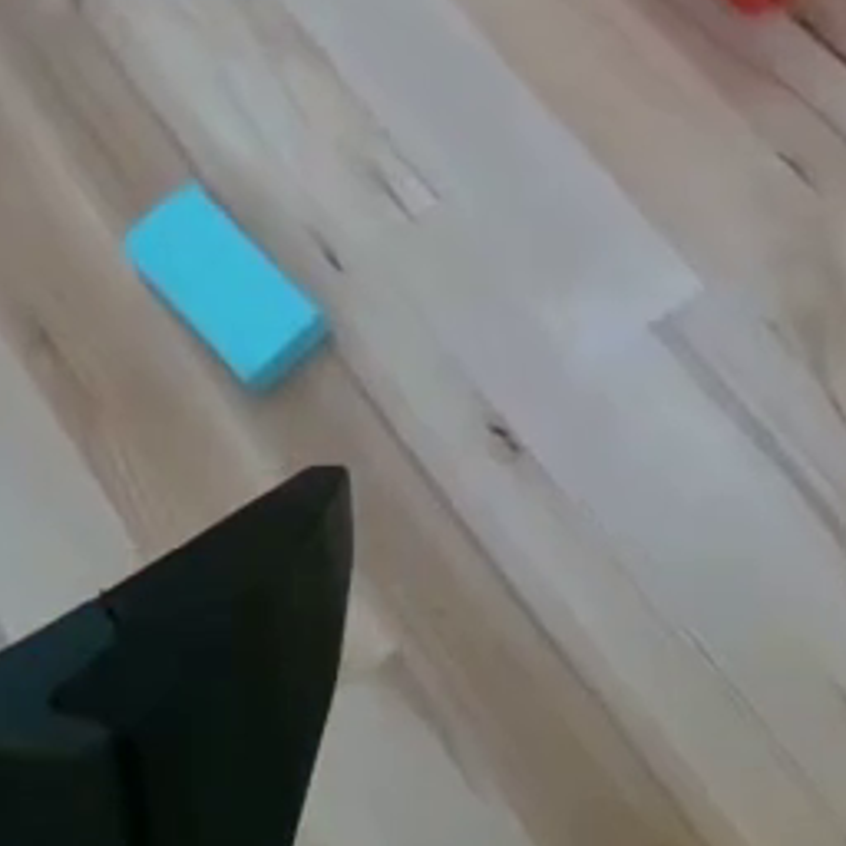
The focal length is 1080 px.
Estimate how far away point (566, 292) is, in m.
0.318
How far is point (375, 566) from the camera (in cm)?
30.0
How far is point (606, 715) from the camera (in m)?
0.284
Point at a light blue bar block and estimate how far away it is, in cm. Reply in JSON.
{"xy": [199, 259], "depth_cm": 31.3}
